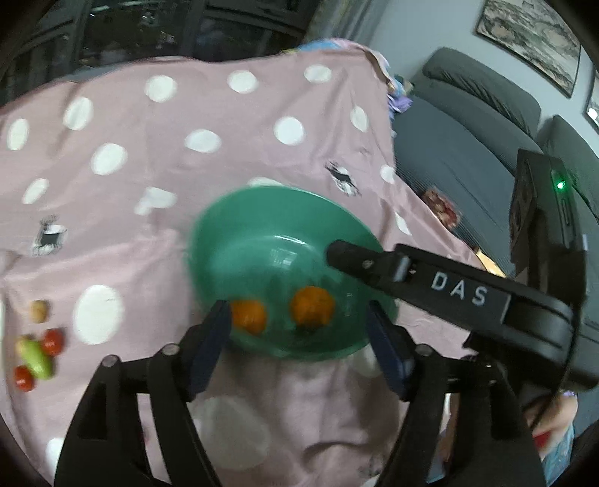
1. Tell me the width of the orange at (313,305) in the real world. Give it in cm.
4.6 cm
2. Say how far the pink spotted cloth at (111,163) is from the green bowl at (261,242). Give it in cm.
32.4 cm
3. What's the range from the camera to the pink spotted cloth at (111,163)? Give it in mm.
289 mm
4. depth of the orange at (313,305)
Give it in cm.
22.3 cm
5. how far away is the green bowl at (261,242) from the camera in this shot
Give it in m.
0.291 m
